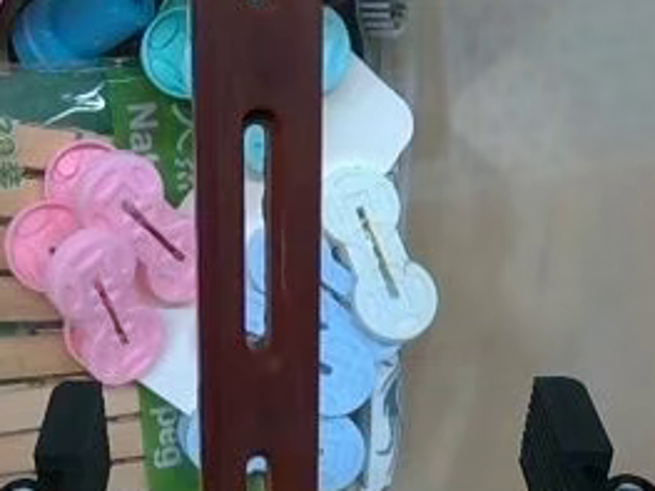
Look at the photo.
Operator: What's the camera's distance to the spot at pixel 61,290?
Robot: Roughly 10.1 in from the viewpoint.
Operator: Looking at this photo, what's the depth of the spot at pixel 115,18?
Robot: Looks like 10.9 in.
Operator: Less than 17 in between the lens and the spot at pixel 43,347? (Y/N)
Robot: Y.
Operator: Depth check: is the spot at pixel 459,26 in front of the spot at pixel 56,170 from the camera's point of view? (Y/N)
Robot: N.
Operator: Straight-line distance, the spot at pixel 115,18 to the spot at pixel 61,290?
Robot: roughly 3.1 in
